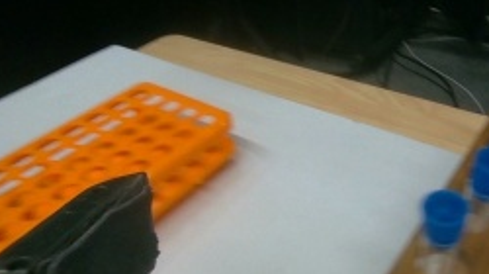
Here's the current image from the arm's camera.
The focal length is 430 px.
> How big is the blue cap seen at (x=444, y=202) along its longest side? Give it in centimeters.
2.1
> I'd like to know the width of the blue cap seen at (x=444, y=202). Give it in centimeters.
1.4
